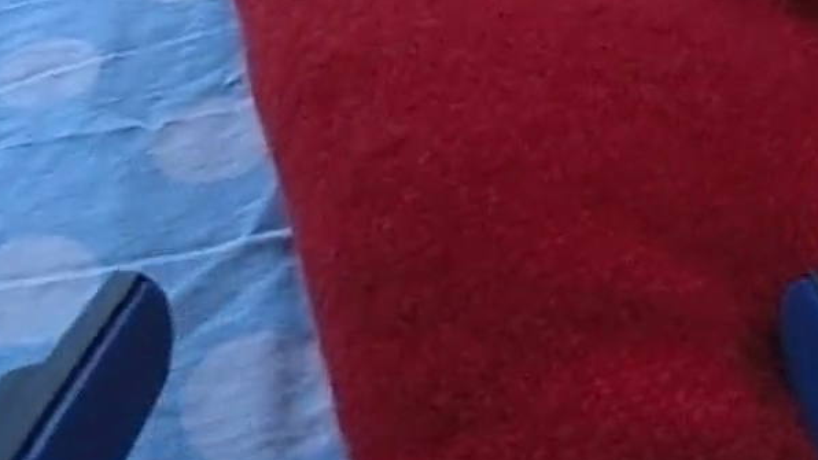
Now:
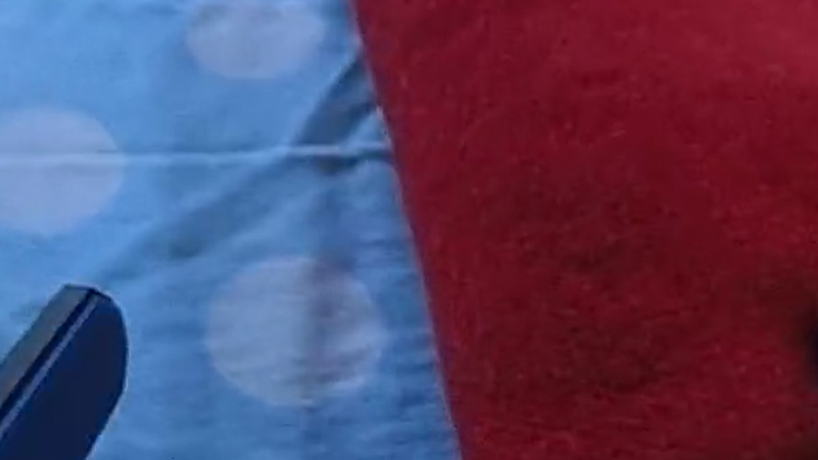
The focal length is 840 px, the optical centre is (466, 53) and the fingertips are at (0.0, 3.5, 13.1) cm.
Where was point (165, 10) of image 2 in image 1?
[131, 132]
